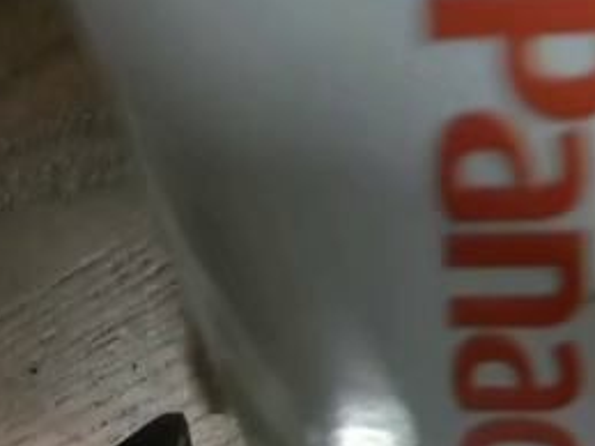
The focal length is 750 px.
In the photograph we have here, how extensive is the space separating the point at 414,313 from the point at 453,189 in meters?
0.01

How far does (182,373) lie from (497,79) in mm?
68

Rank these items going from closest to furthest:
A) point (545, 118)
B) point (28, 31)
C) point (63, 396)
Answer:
1. point (545, 118)
2. point (28, 31)
3. point (63, 396)

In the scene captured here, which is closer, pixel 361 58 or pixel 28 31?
pixel 361 58

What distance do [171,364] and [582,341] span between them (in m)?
0.06

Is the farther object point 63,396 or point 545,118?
point 63,396

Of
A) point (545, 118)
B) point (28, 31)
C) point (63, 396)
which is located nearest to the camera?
point (545, 118)

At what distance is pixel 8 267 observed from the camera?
0.317ft

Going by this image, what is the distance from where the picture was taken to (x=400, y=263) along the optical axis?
55 millimetres

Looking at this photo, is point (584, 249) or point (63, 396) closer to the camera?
point (584, 249)

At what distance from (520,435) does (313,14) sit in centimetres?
3.6

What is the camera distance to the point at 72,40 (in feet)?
0.25

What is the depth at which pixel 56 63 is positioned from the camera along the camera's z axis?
79 mm

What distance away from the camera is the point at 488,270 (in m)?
0.05

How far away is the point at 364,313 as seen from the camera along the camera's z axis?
0.06m

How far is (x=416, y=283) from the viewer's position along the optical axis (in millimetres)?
56

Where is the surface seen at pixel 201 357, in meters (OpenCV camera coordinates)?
(-0.012, 0.017, 0.100)

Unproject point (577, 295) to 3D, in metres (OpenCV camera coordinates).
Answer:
(0.021, 0.005, 0.052)

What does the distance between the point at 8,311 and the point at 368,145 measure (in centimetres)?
6.5

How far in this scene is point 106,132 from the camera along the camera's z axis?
3.23 inches

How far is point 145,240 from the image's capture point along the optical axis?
0.295 feet

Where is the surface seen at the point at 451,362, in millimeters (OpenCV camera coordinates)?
(12, 11, 57)
